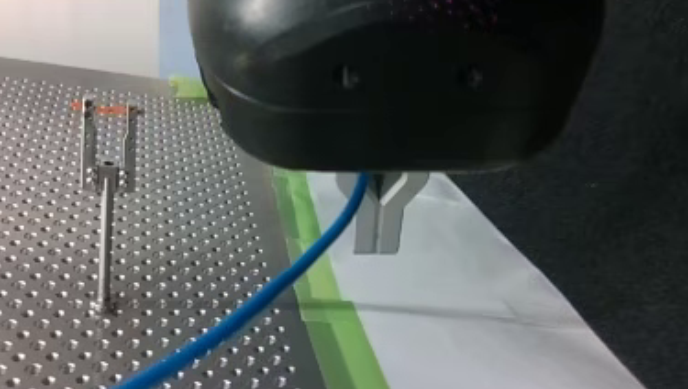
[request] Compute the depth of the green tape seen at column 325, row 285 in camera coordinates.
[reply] 50.3 cm.
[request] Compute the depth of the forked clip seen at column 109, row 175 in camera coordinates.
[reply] 35.5 cm.
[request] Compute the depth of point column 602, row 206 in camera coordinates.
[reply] 63.6 cm.
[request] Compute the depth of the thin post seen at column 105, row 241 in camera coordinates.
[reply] 38.1 cm.
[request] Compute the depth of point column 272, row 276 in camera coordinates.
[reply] 49.3 cm.
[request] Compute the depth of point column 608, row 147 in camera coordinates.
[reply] 64.9 cm.
